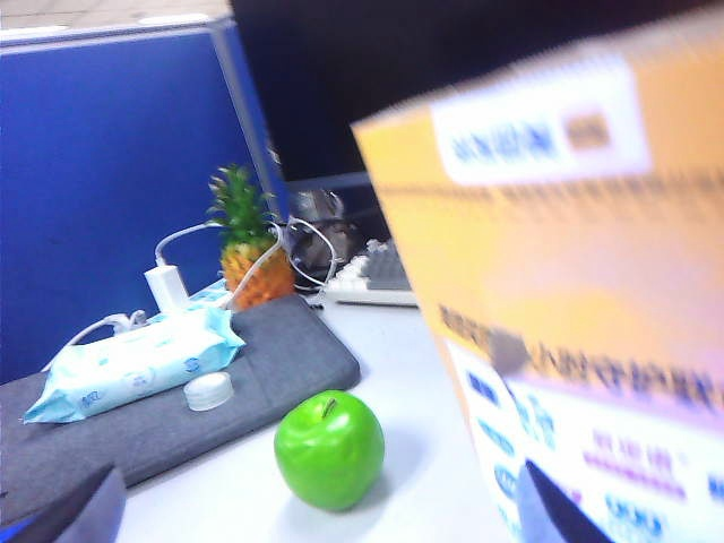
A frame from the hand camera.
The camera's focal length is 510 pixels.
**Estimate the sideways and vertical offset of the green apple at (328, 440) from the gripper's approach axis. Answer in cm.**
2.3 to the left; 20.6 down

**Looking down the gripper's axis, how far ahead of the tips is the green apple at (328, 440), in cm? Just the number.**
18.0

